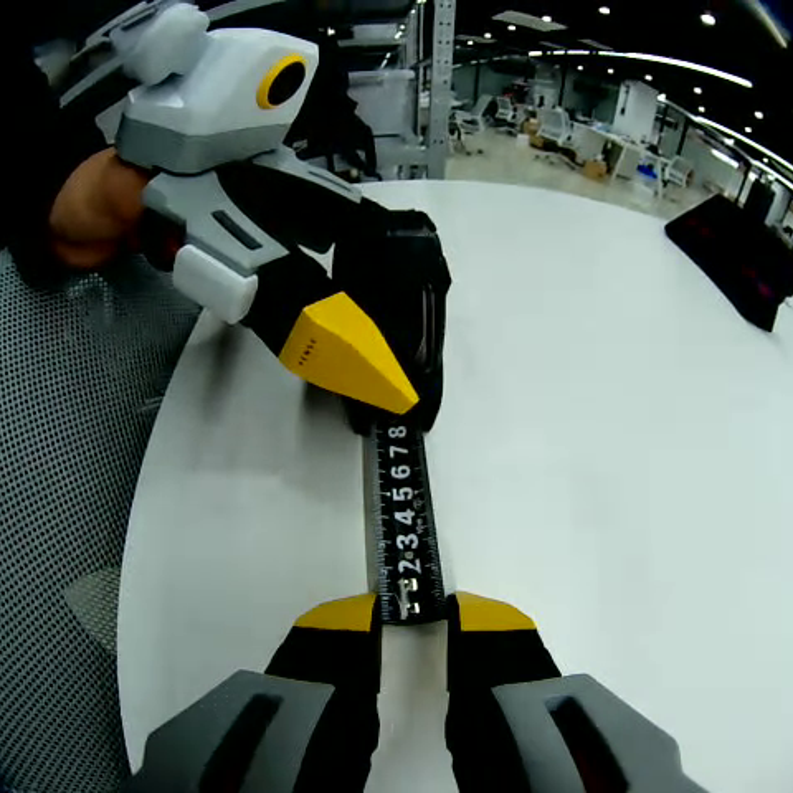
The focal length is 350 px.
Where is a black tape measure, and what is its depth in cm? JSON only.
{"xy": [402, 527], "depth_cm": 13.4}
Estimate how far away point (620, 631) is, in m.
0.113
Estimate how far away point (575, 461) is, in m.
0.161
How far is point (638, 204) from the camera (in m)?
2.362
